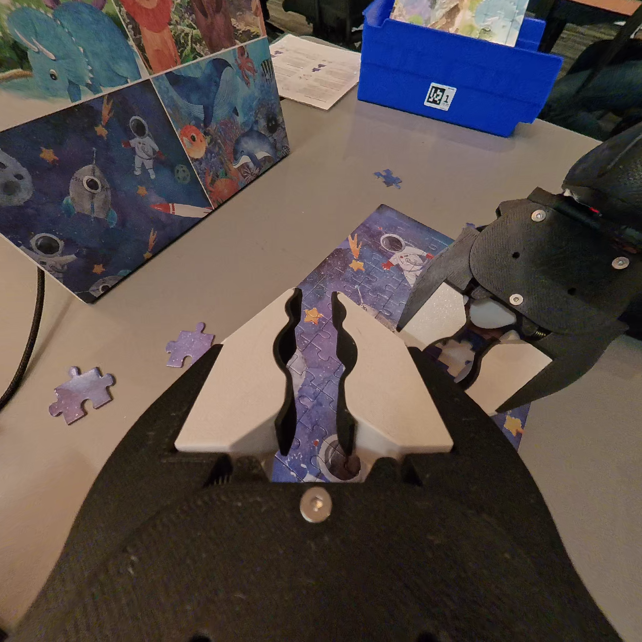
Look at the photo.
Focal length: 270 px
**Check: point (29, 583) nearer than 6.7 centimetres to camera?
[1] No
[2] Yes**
1

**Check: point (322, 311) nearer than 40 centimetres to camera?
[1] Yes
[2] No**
1

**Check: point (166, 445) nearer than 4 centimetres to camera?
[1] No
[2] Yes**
1

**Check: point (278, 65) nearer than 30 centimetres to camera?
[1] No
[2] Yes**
1

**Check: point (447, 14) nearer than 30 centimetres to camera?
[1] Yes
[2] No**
2

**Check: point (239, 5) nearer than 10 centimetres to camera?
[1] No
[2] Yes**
1

